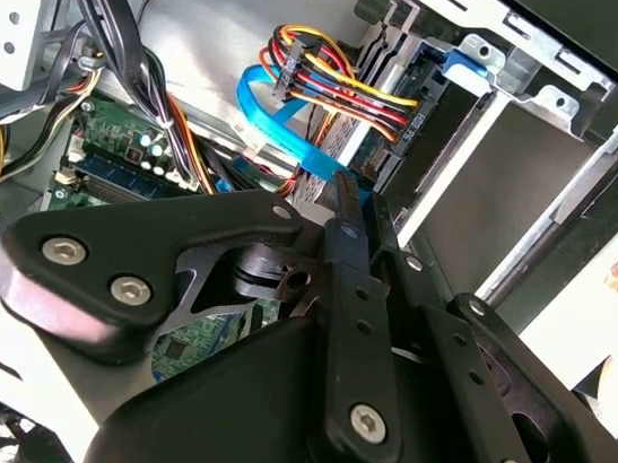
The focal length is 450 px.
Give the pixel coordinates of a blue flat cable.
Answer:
(294, 149)

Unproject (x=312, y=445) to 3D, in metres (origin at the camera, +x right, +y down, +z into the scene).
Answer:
(0.001, 0.031, 0.064)

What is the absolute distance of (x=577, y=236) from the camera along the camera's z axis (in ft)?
0.55

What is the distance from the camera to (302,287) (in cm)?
11.9

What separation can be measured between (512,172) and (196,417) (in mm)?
225

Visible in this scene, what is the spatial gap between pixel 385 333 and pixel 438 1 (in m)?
0.11

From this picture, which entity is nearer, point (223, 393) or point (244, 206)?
point (223, 393)

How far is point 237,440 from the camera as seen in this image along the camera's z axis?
0.06m

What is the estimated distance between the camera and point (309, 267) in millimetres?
118

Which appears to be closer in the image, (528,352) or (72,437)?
(72,437)

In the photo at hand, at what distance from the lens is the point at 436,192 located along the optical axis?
0.598 ft

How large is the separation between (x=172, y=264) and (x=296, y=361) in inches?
1.12

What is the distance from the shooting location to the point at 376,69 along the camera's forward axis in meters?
0.21

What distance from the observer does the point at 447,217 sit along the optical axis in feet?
0.96

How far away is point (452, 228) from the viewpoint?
0.917 feet

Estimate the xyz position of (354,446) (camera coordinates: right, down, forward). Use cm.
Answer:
(0.6, 2.9, 6.0)

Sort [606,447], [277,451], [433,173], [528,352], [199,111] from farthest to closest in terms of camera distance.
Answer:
[199,111], [433,173], [528,352], [606,447], [277,451]

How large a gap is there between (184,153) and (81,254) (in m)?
0.20
